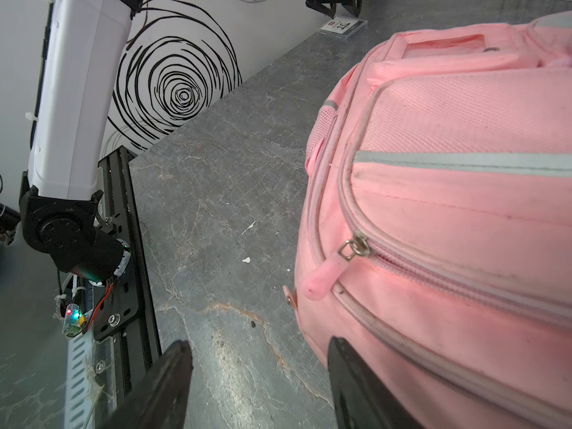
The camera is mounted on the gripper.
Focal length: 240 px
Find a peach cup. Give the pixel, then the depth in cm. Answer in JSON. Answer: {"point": null, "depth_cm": null}
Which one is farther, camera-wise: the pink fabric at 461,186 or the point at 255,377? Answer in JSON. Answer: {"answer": "point at 255,377"}
